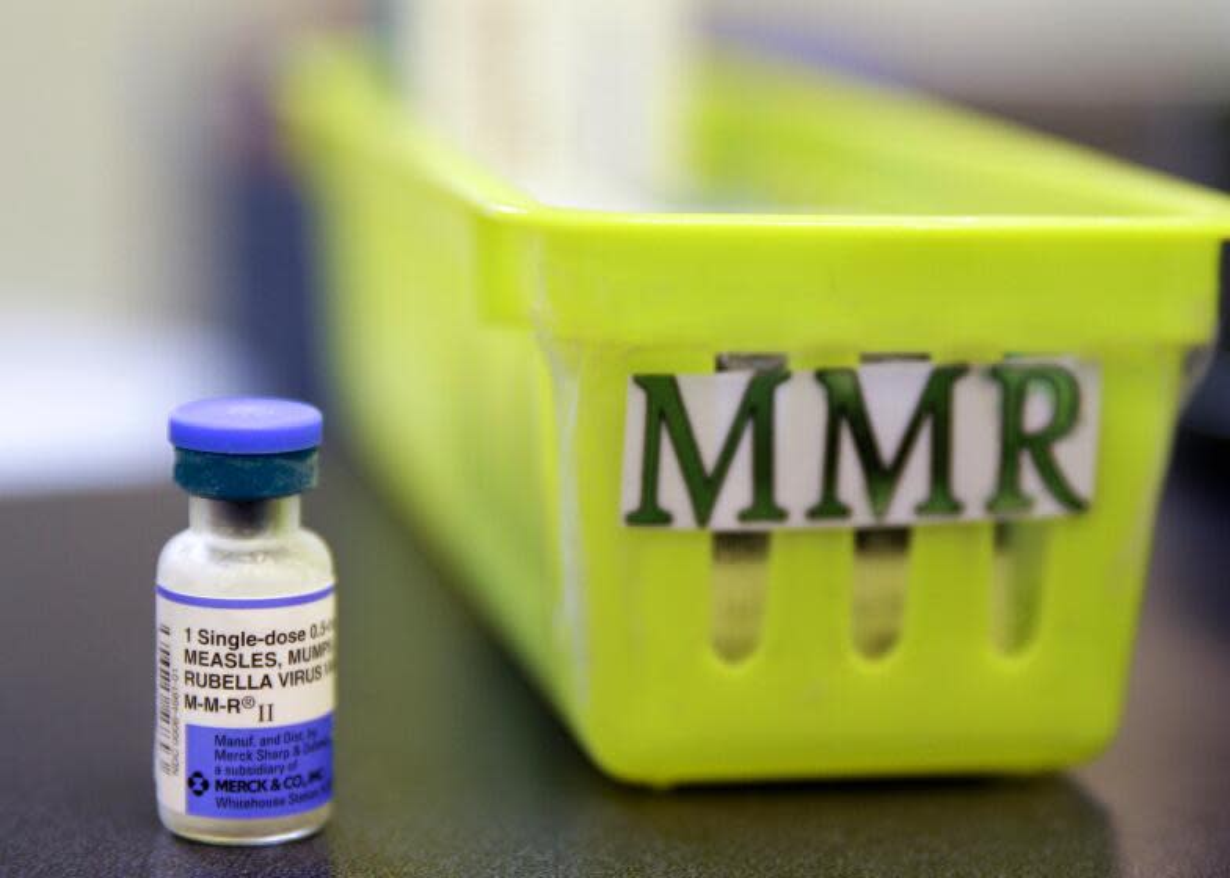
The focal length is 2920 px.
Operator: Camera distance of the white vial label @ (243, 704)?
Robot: From where the picture was taken, the white vial label @ (243, 704) is about 269 millimetres away.
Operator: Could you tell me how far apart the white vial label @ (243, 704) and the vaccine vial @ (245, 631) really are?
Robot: From the white vial label @ (243, 704) to the vaccine vial @ (245, 631) it is 7 millimetres.
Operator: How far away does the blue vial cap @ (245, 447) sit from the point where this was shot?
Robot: The distance between the lens and the blue vial cap @ (245, 447) is 268 millimetres.
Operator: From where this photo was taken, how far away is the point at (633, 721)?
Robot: The depth of the point at (633, 721) is 288 millimetres.
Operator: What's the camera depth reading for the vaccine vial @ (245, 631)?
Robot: The vaccine vial @ (245, 631) lies at roughly 269 millimetres from the camera.
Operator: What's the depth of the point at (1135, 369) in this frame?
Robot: The point at (1135, 369) sits 285 millimetres from the camera.
